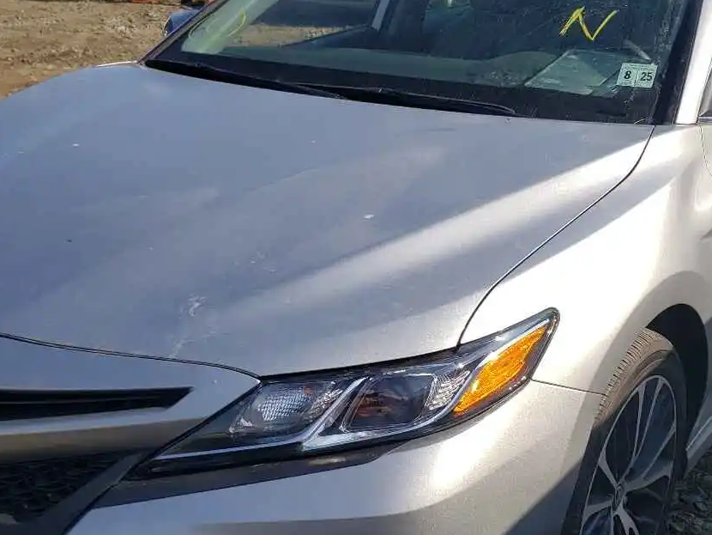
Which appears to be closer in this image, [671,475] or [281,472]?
[281,472]

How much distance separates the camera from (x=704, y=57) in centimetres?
266

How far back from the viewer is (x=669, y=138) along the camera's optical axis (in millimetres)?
2451

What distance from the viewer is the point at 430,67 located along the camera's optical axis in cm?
284

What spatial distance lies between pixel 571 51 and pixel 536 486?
131cm

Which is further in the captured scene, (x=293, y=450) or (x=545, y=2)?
(x=545, y=2)

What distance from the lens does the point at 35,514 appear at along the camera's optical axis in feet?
5.67

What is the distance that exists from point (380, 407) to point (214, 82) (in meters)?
1.48

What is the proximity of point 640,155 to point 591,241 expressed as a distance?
0.39 meters

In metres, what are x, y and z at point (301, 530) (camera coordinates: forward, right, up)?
(1.67, -0.09, -0.41)

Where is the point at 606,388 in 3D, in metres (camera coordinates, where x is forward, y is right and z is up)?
(2.05, 0.48, -0.23)

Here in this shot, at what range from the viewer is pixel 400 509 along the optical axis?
1698mm

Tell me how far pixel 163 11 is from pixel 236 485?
11.8 meters

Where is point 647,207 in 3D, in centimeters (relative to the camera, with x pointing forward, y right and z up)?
(224, 61, 12)

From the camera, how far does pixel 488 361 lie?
183cm

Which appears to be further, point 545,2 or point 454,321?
point 545,2

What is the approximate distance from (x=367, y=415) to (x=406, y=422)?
0.07 m

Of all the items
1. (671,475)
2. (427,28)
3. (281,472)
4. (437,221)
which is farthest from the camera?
(427,28)

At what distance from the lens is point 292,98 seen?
2.77 meters

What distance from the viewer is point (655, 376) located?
231 cm

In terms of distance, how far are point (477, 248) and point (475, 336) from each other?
0.23 metres

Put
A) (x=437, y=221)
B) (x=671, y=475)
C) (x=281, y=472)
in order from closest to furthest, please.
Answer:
(x=281, y=472) → (x=437, y=221) → (x=671, y=475)

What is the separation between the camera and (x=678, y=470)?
101 inches
